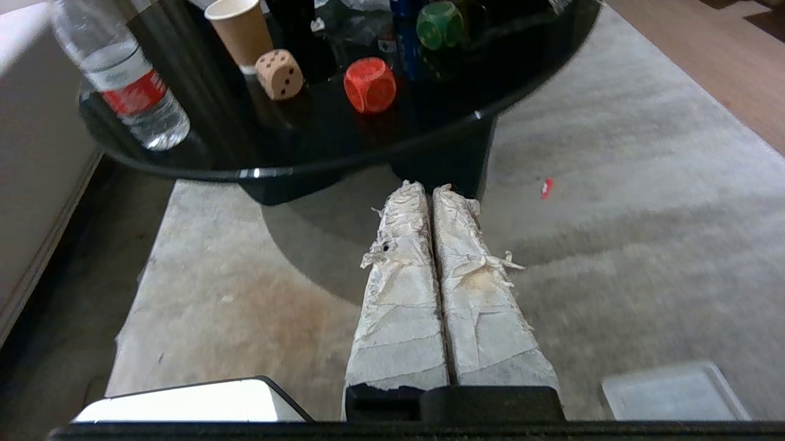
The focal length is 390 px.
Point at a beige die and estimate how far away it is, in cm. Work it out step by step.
Pixel: (279, 74)
Edges: (266, 52), (291, 96)
Apparent size = sqrt((291 - 266)^2 + (96 - 52)^2) = 51 px
True size: about 6.8 cm
Distance from the camera = focal length * true size / apparent size = 390 * 6.8 / 51 = 52.0 cm
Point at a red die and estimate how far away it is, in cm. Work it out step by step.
Pixel: (369, 78)
Edges: (361, 58), (379, 112)
Apparent size = sqrt((379 - 361)^2 + (112 - 58)^2) = 57 px
True size: about 6.9 cm
Distance from the camera = focal length * true size / apparent size = 390 * 6.9 / 57 = 47.2 cm
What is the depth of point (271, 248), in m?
0.964
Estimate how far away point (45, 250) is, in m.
0.865
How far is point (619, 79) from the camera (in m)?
1.148
